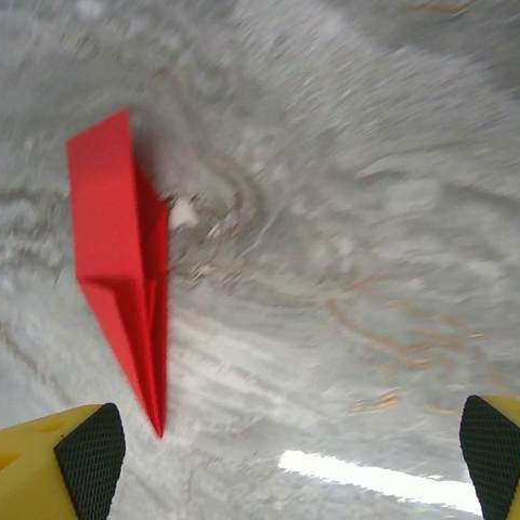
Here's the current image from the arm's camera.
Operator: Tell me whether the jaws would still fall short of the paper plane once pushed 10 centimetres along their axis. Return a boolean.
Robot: True
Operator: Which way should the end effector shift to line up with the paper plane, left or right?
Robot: Left.
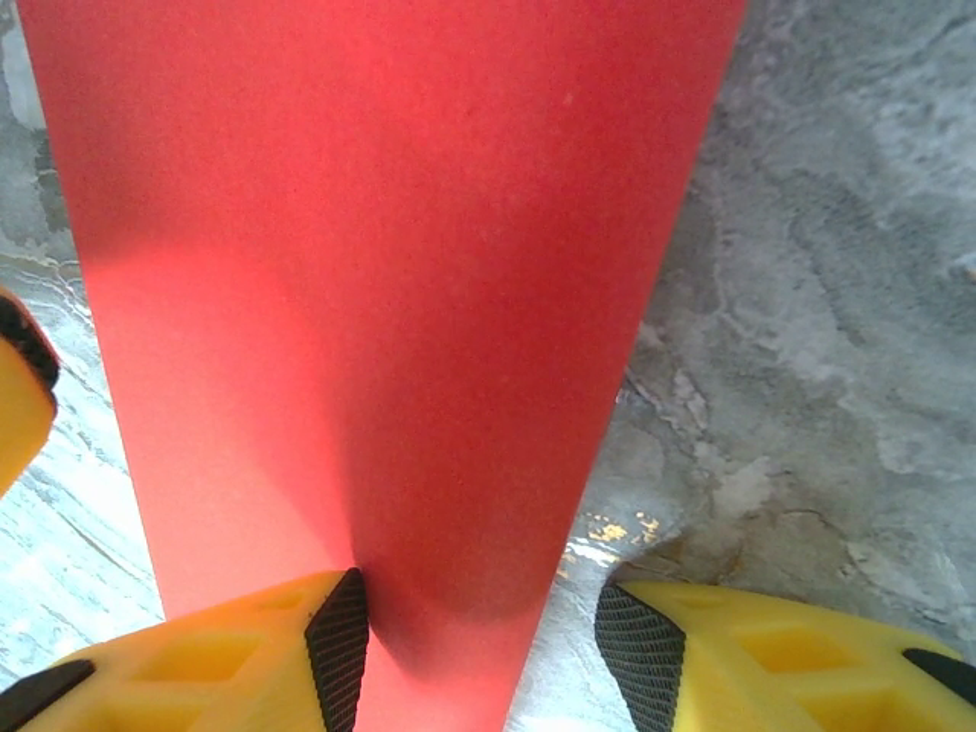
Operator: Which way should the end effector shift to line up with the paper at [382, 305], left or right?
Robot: Left.
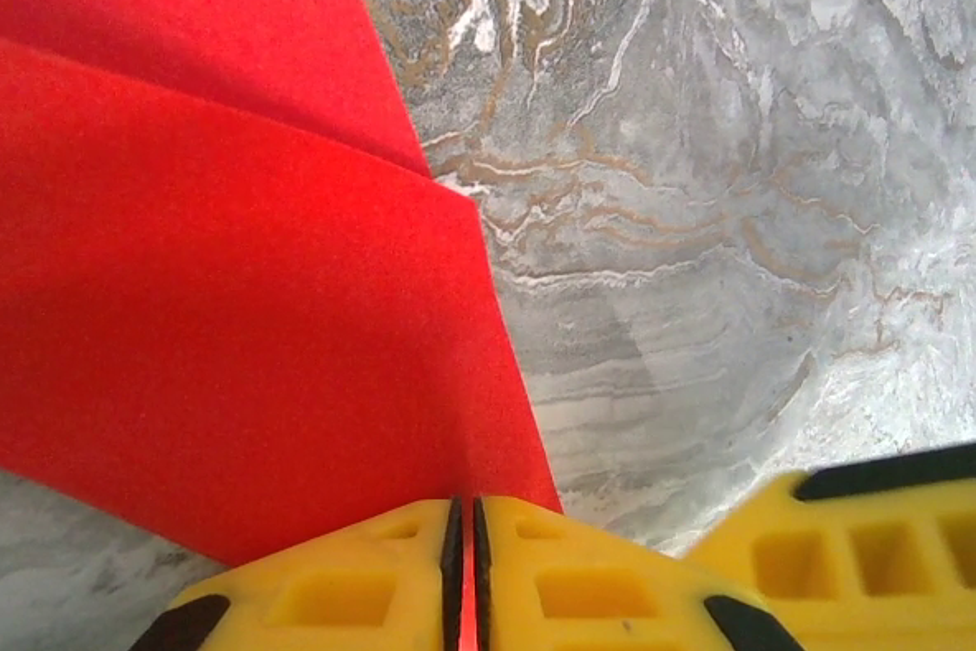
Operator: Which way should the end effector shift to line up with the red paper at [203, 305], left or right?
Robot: Left.
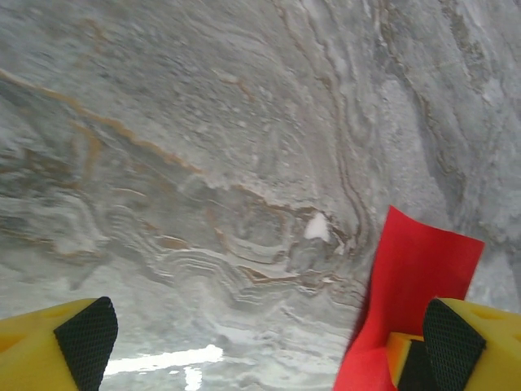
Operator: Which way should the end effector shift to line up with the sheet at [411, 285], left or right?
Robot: Right.
